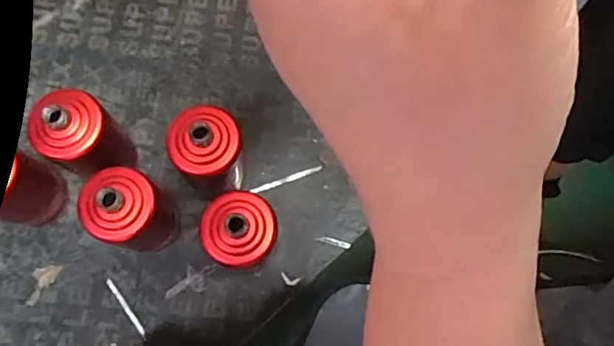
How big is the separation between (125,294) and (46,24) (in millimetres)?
412

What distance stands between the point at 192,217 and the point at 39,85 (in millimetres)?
300

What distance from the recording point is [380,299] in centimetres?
14.7

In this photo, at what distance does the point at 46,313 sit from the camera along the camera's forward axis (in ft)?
2.264

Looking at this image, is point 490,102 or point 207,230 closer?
point 490,102

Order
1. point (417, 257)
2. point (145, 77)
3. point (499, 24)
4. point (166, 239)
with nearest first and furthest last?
1. point (499, 24)
2. point (417, 257)
3. point (166, 239)
4. point (145, 77)

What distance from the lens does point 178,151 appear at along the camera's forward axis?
584 millimetres

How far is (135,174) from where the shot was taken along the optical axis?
57.5cm

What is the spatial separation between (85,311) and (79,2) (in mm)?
448

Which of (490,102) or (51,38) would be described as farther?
(51,38)

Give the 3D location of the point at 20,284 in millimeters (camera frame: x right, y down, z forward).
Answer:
(-378, 146, 699)

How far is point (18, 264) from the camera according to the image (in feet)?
2.314

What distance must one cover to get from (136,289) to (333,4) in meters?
0.665

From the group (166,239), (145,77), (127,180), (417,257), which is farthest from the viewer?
(145,77)

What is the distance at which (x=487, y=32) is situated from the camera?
0.104 m

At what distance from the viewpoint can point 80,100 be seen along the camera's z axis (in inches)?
23.19

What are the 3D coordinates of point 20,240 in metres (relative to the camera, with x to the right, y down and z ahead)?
(-0.385, 0.091, 0.711)

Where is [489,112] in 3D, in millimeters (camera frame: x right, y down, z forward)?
(38, -13, 111)

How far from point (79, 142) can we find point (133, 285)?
0.727 feet

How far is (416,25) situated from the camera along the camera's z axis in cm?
10.8

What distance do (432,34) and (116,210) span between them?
0.507m

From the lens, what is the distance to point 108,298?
69.9 centimetres
